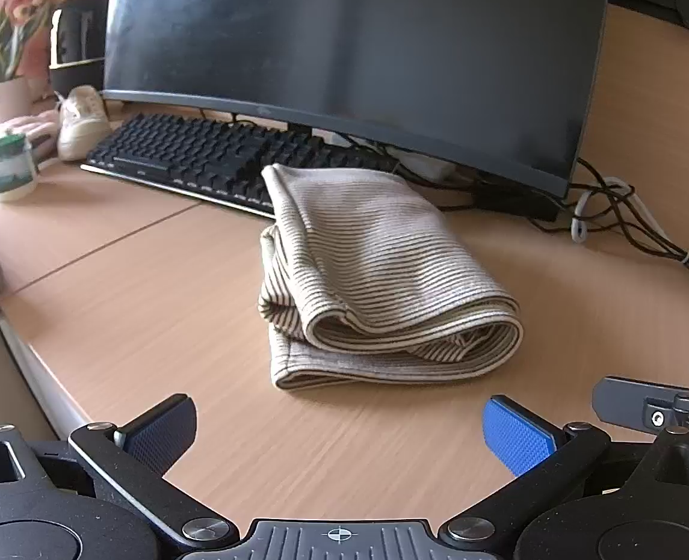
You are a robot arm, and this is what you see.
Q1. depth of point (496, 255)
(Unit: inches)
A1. 17.5 in, roughly.

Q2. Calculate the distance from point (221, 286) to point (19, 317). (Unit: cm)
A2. Close to 19.6 cm.

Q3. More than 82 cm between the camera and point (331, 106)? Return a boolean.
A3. False

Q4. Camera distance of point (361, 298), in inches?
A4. It's 11.0 in away.

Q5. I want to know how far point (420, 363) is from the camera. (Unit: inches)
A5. 11.1 in.

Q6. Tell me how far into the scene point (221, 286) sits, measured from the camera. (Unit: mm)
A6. Roughly 378 mm.

